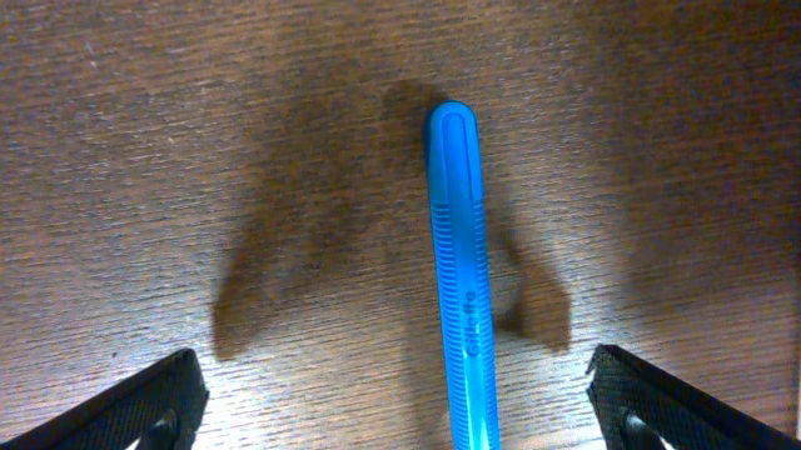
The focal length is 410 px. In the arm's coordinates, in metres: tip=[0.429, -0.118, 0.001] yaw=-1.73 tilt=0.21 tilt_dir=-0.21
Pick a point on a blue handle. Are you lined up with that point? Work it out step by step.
Blue handle: pixel (458, 275)
Spot straight below the gripper: (397, 347)
Gap right in the image ≈ 0.013 m
Gap up in the image ≈ 0.025 m
Image right, in the arm's axes = (cos(yaw), sin(yaw)) = (cos(-1.73), sin(-1.73)) = (-0.159, -0.987)
Image up, in the arm's axes = (-sin(yaw), cos(yaw)) = (0.987, -0.159)
Move = gap right · image right + gap up · image up = 0.013 · (-0.159, -0.987) + 0.025 · (0.987, -0.159) = (0.023, -0.017) m
New position = tip + move = (0.429, -0.118) + (0.023, -0.017) = (0.452, -0.135) m
Distance to move = √(0.023² + (-0.017)²) = 0.029 m
Lined up (within 0.02 m)? 0.029 ≥ 0.02, so no
